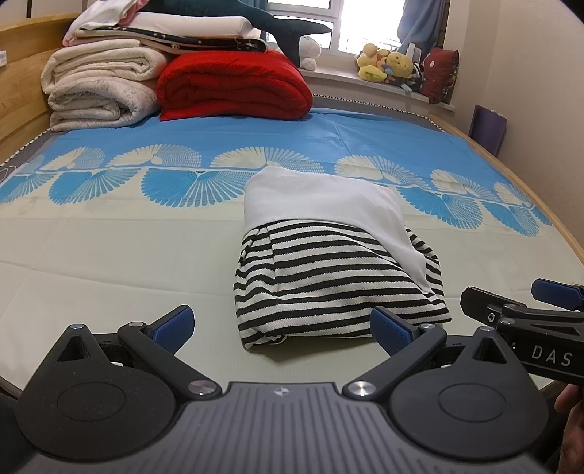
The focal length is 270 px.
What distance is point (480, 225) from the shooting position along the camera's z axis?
20.43 inches

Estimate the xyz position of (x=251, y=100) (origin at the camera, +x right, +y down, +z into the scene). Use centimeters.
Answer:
(-11.5, -49.6, 84.5)

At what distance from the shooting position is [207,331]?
11.24 inches

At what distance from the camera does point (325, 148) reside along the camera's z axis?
2.408ft

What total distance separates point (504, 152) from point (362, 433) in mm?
1693

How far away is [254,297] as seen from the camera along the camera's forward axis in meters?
0.26

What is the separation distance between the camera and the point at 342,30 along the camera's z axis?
164.3 centimetres

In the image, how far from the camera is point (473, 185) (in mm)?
688

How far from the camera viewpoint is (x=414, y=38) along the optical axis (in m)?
1.34

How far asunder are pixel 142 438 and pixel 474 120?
65.32 inches

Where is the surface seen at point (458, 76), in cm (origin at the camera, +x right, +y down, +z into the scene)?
(100.4, -96.1, 110.4)

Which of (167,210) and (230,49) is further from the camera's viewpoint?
(230,49)

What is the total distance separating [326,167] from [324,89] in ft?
2.90

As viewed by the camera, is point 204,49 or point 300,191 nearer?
point 300,191

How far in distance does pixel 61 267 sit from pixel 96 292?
0.338ft

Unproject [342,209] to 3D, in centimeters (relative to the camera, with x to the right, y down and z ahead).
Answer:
(7.5, -4.4, 34.7)

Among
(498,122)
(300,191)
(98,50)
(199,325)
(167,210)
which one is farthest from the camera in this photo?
(498,122)

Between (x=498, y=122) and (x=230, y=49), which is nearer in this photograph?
(x=230, y=49)

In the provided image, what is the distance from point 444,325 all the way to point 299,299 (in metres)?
0.21

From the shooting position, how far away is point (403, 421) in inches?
1.78

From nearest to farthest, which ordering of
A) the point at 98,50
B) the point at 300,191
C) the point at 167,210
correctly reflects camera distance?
the point at 300,191, the point at 167,210, the point at 98,50

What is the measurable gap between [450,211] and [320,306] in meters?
0.47

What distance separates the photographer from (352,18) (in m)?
1.55
